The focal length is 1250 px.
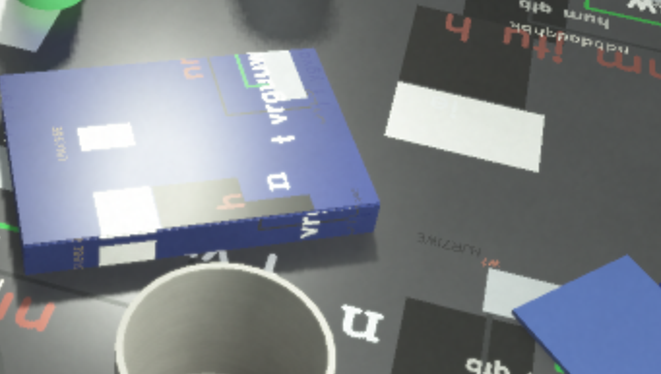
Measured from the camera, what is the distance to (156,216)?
64.4cm

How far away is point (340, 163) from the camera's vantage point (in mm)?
690

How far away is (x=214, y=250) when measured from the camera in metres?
0.663

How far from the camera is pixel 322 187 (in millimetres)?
676

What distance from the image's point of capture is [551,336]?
653 millimetres

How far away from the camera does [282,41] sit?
0.791 metres

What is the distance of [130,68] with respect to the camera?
720 mm

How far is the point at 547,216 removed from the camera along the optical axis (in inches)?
28.23
